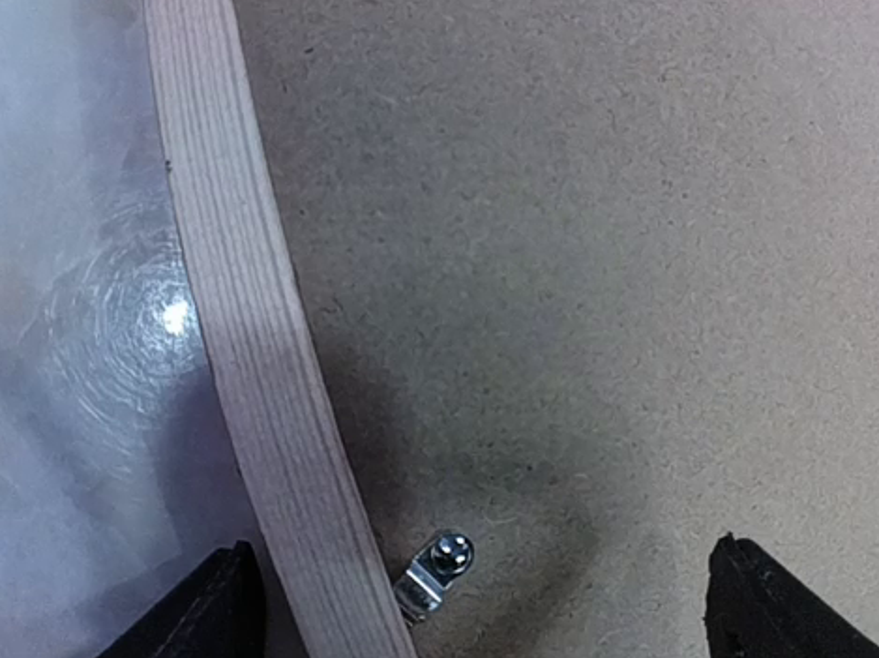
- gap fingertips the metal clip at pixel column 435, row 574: 0.8 cm.
